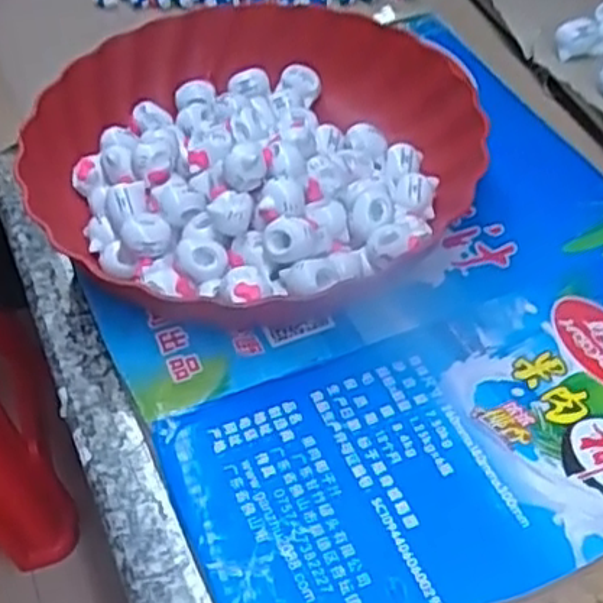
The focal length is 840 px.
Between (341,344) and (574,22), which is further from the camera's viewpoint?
(574,22)

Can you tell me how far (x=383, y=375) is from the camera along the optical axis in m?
0.413

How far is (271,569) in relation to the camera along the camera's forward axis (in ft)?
1.121

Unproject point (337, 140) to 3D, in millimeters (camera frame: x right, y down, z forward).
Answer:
(20, -90, 503)

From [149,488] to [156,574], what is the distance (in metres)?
0.044

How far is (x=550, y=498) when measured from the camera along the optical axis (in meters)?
0.363

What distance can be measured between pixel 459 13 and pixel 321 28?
0.450ft

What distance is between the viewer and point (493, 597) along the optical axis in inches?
13.13

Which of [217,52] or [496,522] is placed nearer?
[496,522]

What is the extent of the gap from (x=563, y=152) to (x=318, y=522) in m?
0.296

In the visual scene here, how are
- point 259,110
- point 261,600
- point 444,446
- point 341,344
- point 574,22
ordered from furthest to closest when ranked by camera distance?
point 574,22 > point 259,110 > point 341,344 > point 444,446 > point 261,600

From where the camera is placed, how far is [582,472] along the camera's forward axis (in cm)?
37.5

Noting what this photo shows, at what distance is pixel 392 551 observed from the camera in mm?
348

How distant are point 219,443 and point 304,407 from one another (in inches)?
1.77

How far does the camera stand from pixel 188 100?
0.542 m

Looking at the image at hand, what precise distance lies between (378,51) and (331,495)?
0.291 metres

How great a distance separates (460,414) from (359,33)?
0.265 metres

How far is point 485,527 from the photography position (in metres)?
0.354

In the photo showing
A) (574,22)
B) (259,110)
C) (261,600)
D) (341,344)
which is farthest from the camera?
(574,22)

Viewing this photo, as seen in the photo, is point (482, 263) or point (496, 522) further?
point (482, 263)

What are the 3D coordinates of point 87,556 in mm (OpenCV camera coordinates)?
(-360, 427, 1351)

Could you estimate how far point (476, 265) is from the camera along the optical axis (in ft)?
1.515

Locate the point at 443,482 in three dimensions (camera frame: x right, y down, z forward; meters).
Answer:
(0.063, 0.081, 0.371)
